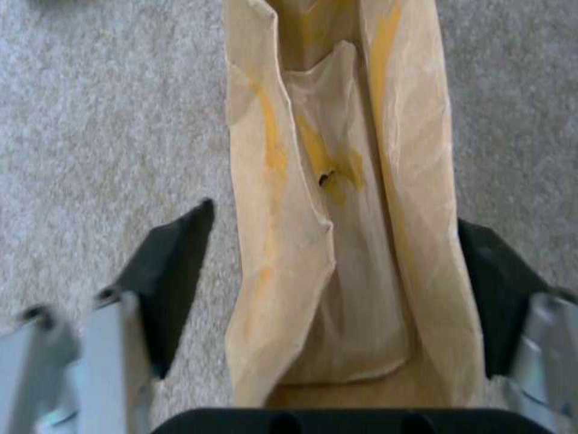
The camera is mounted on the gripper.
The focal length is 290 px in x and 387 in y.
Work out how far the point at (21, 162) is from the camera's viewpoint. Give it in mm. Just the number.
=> 206
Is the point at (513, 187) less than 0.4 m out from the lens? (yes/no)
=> yes
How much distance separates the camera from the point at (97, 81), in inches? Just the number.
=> 8.1
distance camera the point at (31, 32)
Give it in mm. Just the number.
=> 221
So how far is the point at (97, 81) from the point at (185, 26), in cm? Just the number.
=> 6.9
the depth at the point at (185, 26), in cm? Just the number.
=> 19.9
